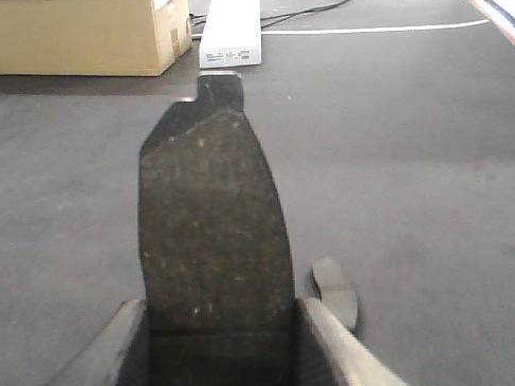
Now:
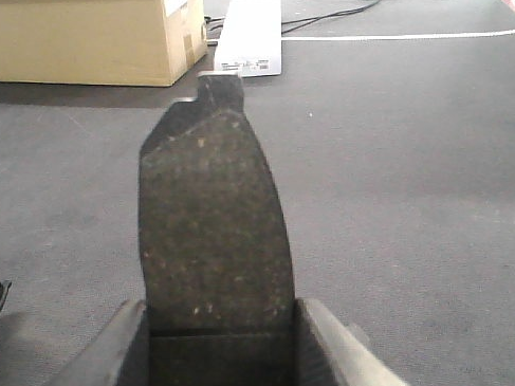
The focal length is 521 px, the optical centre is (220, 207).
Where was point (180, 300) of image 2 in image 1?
moved
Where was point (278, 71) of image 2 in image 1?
[259, 61]
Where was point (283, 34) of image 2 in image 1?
[263, 28]
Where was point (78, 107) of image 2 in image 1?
[74, 95]
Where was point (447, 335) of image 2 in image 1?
[404, 263]
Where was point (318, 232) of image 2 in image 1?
[297, 191]
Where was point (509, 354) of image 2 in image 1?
[453, 275]
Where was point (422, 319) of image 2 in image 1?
[384, 253]
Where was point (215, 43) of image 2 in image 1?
[199, 38]
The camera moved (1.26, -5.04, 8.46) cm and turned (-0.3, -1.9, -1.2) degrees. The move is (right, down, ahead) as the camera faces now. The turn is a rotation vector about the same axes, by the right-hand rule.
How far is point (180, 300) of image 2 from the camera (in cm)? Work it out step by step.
In image 1: it moved, so can't triangulate
Depth by eye ≈ 12.4 cm
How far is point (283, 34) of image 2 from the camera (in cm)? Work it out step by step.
In image 1: (263, 28)
Lens distortion: small
With the camera's turn undone = (263, 28) rotated by (0.3, 1.9, 1.2) degrees = (284, 25)
Shift in y = 25 − 34 = -9 px, too small to triangulate
Depth by eye ≈ 135.8 cm
